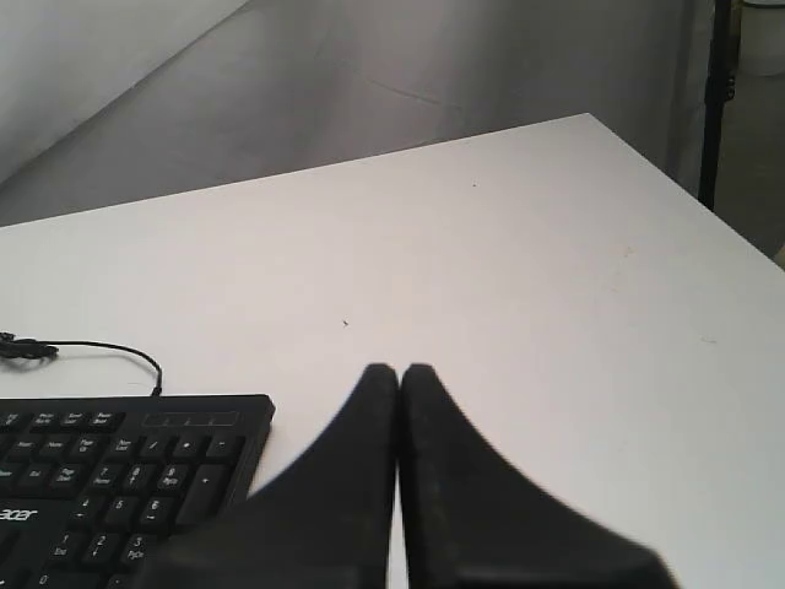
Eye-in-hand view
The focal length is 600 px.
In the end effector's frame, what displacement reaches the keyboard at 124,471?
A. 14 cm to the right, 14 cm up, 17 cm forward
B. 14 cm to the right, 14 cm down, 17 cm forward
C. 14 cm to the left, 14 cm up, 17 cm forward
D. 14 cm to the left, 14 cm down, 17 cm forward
D
